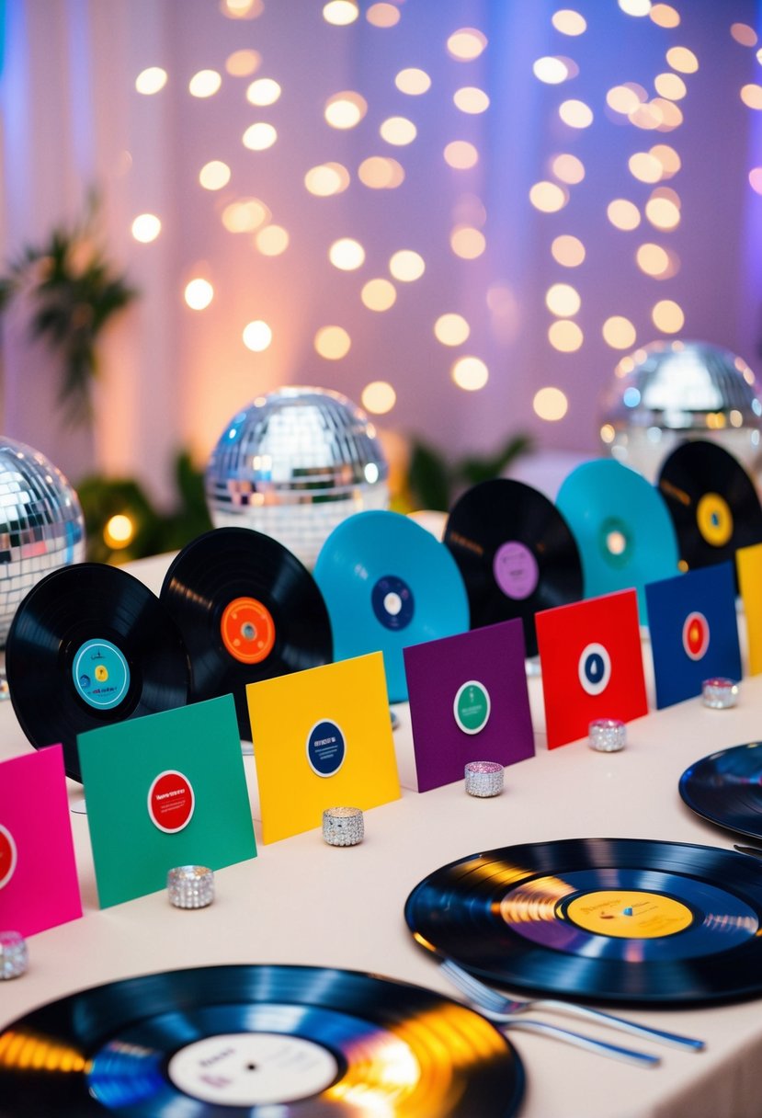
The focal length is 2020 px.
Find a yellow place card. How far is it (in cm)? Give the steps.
Location: (322, 744)
Edges: (278, 839), (360, 656)
Apparent size = sqrt((360 - 278)**2 + (839 - 656)**2) = 201 px
Actual size ~ 16.8 cm
Distance from the camera = focal length * actual size / apparent size = 2020 * 16.8 / 201 = 168.8 cm
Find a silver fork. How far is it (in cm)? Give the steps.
Location: (574, 1009)
Edges: (444, 973), (703, 1046)
Apparent size = sqrt((703 - 444)**2 + (1046 - 973)**2) = 269 px
Actual size ~ 18.1 cm
Distance from the camera = focal length * actual size / apparent size = 2020 * 18.1 / 269 = 135.9 cm
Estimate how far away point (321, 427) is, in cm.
222.2
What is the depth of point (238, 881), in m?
1.564
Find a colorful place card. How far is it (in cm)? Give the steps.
Location: (164, 796)
Edges: (102, 906), (222, 695)
Apparent size = sqrt((222 - 102)**2 + (906 - 695)**2) = 243 px
Actual size ~ 18.7 cm
Distance from the camera = focal length * actual size / apparent size = 2020 * 18.7 / 243 = 155.4 cm
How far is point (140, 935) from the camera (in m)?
1.473
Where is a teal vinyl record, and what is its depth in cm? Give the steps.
Location: (389, 589)
Edges: (360, 513), (407, 697)
Apparent size = sqrt((407 - 360)**2 + (697 - 513)**2) = 190 px
Actual size ~ 19.1 cm
Distance from the camera = focal length * actual size / apparent size = 2020 * 19.1 / 190 = 203.1 cm
